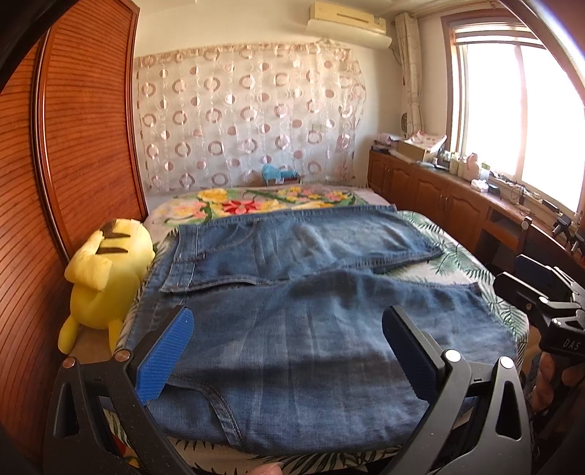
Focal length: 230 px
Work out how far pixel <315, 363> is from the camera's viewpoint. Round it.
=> 20 cm
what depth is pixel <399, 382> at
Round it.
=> 18 cm
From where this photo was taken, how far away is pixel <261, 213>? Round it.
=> 51 cm
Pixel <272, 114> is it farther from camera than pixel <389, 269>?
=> yes
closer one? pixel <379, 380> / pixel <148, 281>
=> pixel <379, 380>
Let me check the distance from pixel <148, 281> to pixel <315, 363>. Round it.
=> 28 cm
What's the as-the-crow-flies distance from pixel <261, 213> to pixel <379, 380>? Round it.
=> 41 cm
